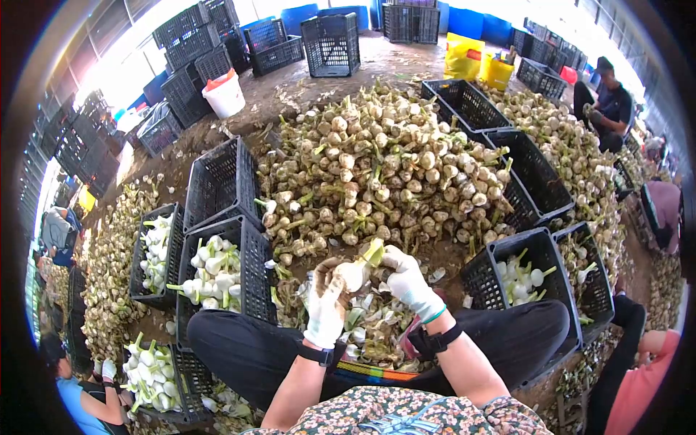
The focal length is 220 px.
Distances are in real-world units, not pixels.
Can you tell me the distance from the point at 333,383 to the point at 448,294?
464mm

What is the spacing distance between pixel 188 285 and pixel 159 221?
1.506 ft

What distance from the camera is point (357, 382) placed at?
0.46 m

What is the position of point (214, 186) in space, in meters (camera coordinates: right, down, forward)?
(-0.768, -0.223, 1.012)

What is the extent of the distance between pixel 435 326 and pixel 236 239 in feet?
2.35

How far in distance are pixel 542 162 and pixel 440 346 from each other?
96.9 cm

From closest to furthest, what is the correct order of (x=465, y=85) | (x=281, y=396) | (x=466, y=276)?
(x=281, y=396), (x=466, y=276), (x=465, y=85)

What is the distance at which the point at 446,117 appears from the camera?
917 millimetres

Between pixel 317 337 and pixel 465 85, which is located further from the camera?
pixel 465 85

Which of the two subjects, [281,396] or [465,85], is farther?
[465,85]

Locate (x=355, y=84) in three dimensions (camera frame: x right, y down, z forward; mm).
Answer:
(-12, -876, 1169)

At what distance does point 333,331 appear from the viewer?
0.37 metres

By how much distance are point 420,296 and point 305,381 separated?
0.802 ft

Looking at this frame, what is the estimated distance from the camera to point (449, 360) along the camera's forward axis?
306mm

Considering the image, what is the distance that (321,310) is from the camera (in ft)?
1.12

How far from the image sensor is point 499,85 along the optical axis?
3.678 feet

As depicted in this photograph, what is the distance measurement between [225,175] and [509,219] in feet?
4.46

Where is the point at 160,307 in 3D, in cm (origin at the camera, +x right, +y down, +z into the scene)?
(-93.7, 38.3, 69.8)

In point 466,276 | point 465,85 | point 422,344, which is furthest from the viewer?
point 465,85

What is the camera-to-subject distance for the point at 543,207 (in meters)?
0.75

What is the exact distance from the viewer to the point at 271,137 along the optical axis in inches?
40.06

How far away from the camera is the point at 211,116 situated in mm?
1202
